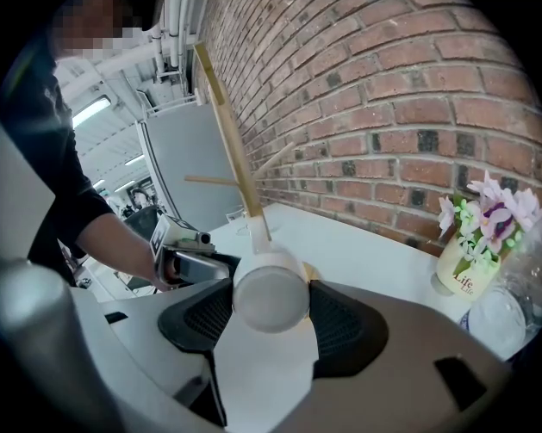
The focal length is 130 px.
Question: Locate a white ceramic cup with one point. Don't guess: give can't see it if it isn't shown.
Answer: x=268, y=304

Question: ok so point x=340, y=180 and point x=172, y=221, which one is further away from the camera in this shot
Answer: Point x=340, y=180, by depth.

